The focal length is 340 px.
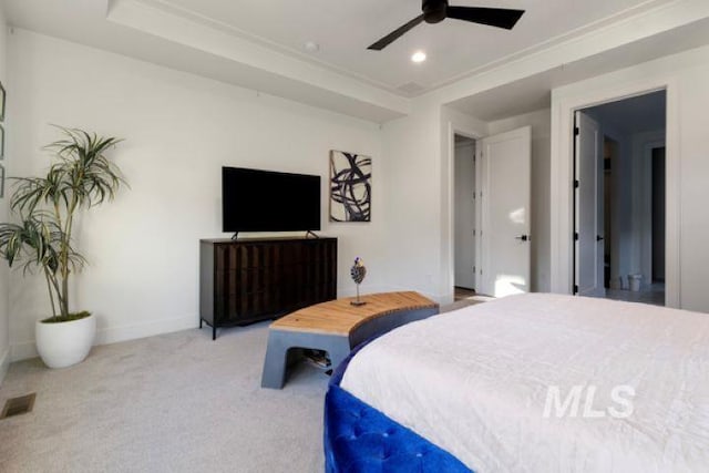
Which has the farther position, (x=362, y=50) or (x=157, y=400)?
(x=362, y=50)

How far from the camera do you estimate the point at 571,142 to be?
382 centimetres

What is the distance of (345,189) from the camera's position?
4.84m

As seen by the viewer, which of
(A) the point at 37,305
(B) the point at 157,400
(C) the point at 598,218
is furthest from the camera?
(C) the point at 598,218

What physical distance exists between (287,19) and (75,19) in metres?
1.59

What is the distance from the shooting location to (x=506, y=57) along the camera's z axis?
359 cm

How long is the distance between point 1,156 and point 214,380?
2.19 m

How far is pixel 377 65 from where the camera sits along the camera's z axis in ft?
12.4

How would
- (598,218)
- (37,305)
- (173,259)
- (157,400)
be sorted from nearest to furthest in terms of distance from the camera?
(157,400)
(37,305)
(173,259)
(598,218)

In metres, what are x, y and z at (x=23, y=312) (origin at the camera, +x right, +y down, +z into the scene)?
(-2.63, 0.61, 2.73)

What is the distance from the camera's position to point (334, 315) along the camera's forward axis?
245 cm

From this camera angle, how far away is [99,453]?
1627 mm

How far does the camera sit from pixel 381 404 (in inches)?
46.4

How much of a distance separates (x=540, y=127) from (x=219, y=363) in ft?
16.0

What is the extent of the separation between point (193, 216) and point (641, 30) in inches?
173

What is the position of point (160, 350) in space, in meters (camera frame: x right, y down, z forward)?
(-1.65, 0.97, 2.91)

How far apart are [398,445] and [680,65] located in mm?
4114

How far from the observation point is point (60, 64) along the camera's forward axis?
2.86 meters

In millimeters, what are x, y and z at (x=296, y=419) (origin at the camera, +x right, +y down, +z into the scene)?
(-324, 1018, 1914)

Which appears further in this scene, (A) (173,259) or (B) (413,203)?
(B) (413,203)

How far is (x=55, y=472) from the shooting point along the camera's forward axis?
151 centimetres

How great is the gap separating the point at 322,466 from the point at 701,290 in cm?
356

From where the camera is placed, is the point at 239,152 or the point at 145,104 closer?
the point at 145,104
